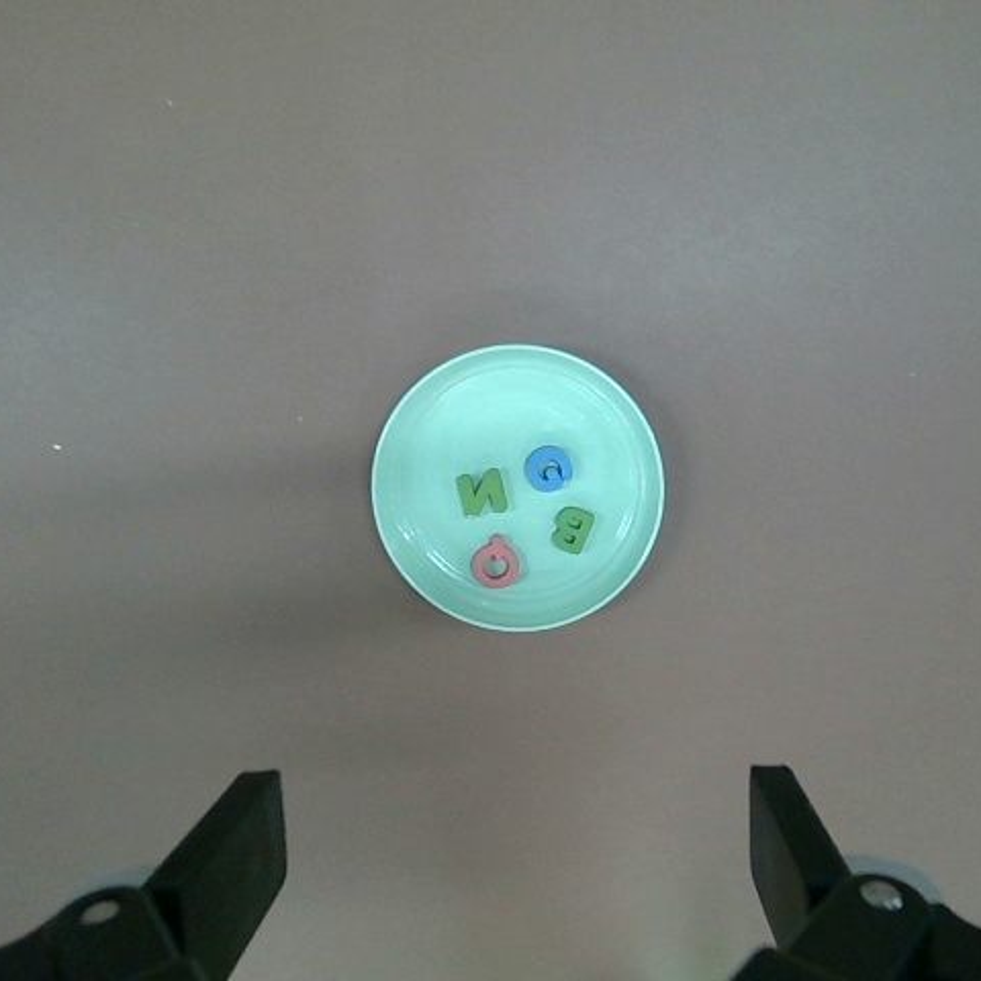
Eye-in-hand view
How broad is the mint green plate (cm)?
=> 19.7 cm.
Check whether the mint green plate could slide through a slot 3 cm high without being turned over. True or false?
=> True.
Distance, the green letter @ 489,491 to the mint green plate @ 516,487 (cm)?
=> 1.9 cm.
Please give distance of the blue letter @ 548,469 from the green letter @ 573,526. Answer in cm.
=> 4.4 cm.
